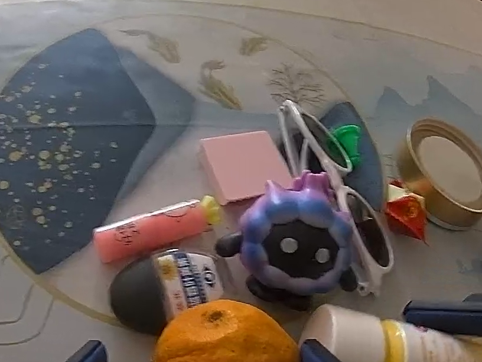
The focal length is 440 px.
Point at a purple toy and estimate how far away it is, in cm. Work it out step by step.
Pixel: (294, 240)
Edge pixels: (243, 263), (349, 220)
Span in the image = √((349 - 243)² + (263 - 220)²) = 114 px
True span ≈ 4.9 cm
Distance = focal length · true span / span in the image = 440 · 4.9 / 114 = 18.9 cm
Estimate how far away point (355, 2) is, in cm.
38.3
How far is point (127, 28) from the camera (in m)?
0.296
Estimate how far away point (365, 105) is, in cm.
29.6
